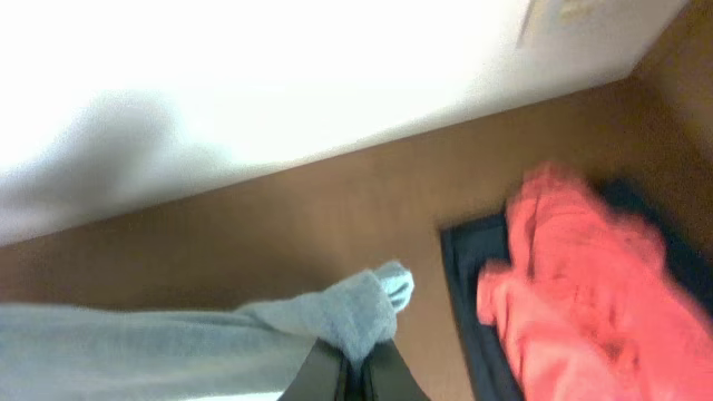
From the viewpoint, the spot at (578, 165) is farther than the spot at (17, 129) by approximately 12.7 centimetres.
The distance between the camera and the spot at (576, 159) comes out to 50.0 centimetres.
Of the spot at (471, 33) and the spot at (557, 77), the one sitting further away is the spot at (557, 77).
Going straight from the spot at (578, 165) to the spot at (471, 33) covers 24.4 centimetres.
From the viewpoint of this photo, the spot at (157, 188) is 51.8 centimetres away.
